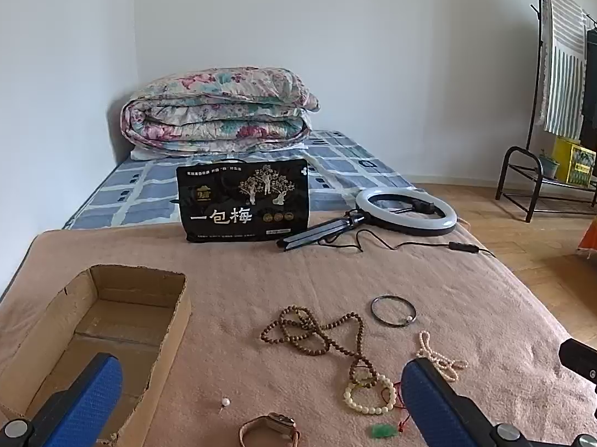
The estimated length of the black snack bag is 234 mm.
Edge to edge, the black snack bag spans 146 mm.
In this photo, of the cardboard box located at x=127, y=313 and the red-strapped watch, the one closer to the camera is the red-strapped watch.
